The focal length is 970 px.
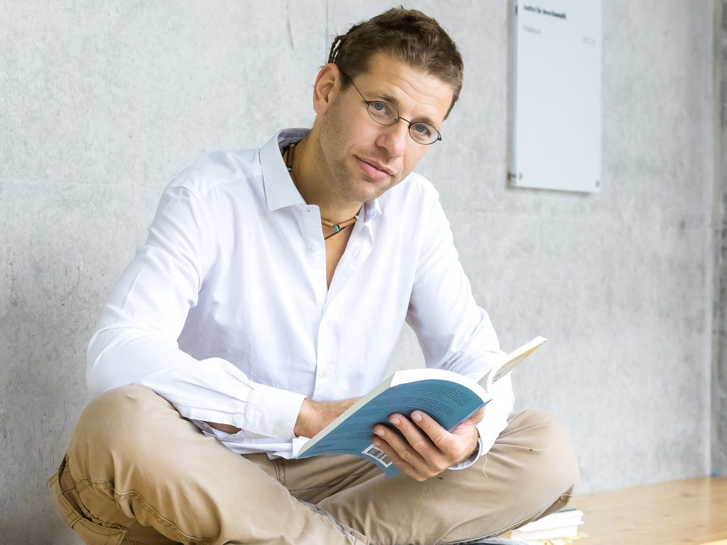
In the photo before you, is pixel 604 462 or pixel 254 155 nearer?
pixel 254 155

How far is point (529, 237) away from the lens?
3.31 m

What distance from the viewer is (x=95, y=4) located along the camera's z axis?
7.64 feet

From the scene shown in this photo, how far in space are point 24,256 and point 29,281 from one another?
60mm

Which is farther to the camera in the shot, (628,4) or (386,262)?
(628,4)

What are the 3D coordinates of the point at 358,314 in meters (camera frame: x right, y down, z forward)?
(-0.01, 0.09, 2.06)

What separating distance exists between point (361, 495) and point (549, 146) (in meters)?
1.87

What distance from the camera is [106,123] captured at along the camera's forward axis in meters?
2.35

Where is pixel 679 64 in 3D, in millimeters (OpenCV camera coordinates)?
(1237, -814, 3774)

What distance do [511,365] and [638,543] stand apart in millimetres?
1158

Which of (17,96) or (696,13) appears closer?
(17,96)

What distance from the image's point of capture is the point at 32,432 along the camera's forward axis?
7.33 feet

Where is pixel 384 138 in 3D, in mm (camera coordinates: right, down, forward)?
(40, -258, 1859)

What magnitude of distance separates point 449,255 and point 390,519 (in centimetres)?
66

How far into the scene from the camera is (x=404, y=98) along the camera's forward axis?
1.85 m

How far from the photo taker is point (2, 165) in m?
2.18

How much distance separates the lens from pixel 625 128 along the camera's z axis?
3592 mm

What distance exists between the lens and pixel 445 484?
1808mm

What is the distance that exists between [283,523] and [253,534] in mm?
66

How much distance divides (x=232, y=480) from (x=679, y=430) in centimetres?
265

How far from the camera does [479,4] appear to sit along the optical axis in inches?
124
